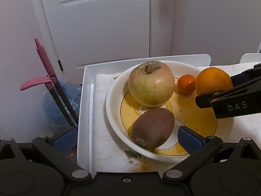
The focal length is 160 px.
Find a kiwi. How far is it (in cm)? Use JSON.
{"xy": [152, 128], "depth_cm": 18.8}
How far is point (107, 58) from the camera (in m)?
1.28
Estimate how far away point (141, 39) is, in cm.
120.4
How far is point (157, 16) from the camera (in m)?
1.07
